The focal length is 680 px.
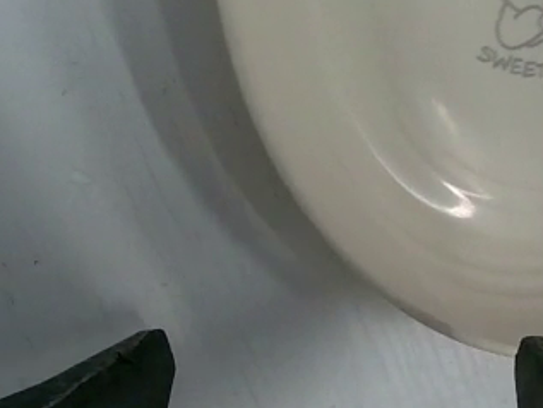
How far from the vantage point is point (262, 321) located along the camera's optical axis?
171 mm

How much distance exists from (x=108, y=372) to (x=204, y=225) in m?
0.053

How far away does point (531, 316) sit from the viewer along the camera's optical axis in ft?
0.624

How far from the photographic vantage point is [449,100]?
181 millimetres

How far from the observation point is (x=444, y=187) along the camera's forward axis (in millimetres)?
181

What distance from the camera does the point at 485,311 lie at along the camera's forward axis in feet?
0.609

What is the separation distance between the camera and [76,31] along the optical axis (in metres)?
0.157

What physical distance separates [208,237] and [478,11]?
95 mm

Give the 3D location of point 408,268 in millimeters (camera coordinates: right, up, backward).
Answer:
(37, -17, -178)

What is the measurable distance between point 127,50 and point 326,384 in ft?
0.314

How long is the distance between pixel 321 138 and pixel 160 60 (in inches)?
1.63

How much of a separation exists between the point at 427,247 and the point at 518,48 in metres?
0.062

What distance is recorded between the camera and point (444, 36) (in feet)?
0.589

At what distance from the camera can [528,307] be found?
19.2cm

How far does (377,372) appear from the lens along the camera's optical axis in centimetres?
18.0

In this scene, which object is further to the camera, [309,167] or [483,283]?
[483,283]

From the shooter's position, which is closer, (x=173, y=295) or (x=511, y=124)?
(x=173, y=295)

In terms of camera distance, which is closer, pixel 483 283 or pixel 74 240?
pixel 74 240

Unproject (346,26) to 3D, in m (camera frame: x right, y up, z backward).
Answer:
(0.019, 0.044, -0.172)

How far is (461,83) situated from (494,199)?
0.111ft

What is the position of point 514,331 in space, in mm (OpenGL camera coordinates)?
(69, -36, -182)
